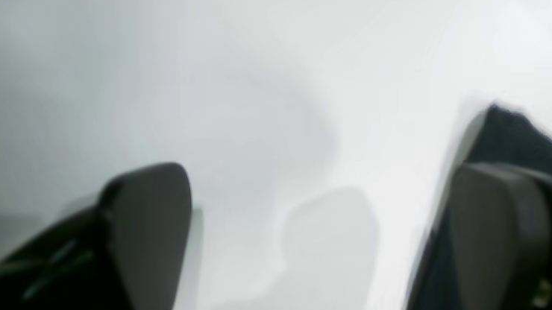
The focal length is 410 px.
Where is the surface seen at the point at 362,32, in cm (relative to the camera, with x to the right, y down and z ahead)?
(3.7, -5.1, 17.2)

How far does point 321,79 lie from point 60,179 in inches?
3.96

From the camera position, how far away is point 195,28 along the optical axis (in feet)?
0.544

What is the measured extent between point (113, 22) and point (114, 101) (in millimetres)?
31

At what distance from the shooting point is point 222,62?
0.536ft

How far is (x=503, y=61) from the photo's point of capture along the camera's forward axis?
0.175 metres

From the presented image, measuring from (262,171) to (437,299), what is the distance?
85 millimetres

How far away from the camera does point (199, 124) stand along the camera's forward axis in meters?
0.156

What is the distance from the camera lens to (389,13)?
17.5 cm

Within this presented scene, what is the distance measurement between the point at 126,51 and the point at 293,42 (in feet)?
0.205

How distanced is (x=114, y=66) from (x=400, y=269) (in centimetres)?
13.1

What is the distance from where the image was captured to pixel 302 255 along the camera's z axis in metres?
0.149

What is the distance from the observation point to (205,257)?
0.146 meters

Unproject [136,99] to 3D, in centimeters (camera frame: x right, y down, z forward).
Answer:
(-4.9, -1.9, 15.6)

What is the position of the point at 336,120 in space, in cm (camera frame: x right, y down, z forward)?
(2.5, -1.4, 16.2)

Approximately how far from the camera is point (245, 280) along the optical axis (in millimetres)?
146

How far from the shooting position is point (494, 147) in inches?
6.53

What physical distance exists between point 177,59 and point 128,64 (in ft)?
0.056
